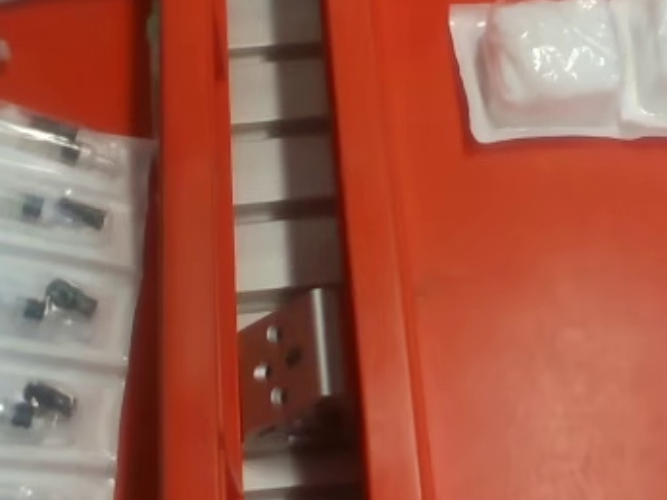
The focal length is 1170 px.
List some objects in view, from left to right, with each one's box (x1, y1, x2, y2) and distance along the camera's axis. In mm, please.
- perforated metal bracket: [238, 288, 350, 452], 400 mm
- white paper packet: [448, 4, 661, 144], 505 mm

